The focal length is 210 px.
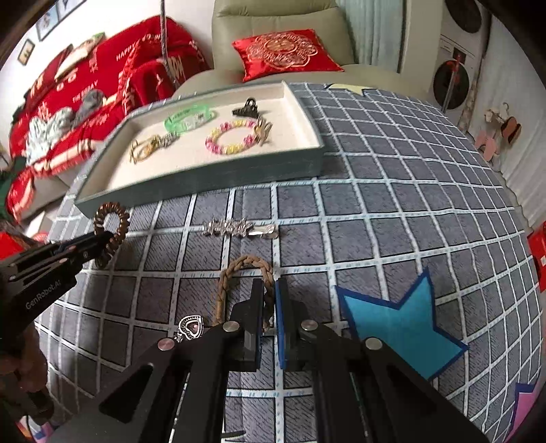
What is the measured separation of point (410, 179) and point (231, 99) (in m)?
0.291

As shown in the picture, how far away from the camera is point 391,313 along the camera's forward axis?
12.2cm

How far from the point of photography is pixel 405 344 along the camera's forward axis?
0.357 ft

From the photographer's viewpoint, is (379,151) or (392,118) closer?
(379,151)

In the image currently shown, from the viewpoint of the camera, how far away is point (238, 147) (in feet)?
0.714

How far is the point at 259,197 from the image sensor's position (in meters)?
0.186

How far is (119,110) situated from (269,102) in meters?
0.889

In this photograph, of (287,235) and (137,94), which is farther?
(137,94)

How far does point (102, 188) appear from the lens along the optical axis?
0.733 ft

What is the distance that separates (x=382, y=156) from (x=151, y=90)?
0.890m

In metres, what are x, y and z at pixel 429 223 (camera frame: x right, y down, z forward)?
(0.154, -0.009, 0.156)

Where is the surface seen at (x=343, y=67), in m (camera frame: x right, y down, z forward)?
(0.341, -0.736, 0.672)

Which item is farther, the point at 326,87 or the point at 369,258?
the point at 326,87

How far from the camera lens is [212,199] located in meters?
0.191

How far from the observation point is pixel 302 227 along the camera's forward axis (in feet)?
0.545

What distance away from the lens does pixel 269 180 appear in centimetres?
19.3

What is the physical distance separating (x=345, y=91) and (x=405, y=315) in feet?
1.291
